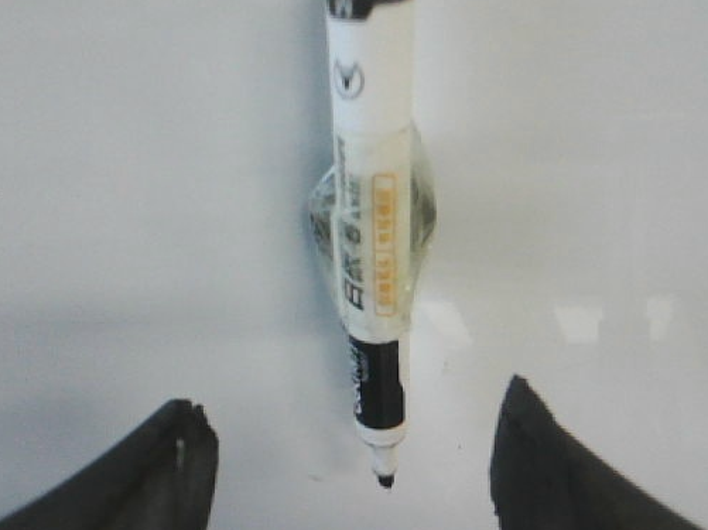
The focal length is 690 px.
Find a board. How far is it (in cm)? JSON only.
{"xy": [71, 198], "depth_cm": 16.9}
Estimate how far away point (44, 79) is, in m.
0.15
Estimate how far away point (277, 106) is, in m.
0.15
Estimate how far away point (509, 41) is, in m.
0.15
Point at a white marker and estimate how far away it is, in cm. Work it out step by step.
Pixel: (368, 198)
Edge pixels: (332, 236), (410, 236)
Span in the image = 410 - 332 = 78 px
Real span: about 1.8 cm
Distance from the camera = focal length * real span / span in the image = 690 * 1.8 / 78 = 15.9 cm
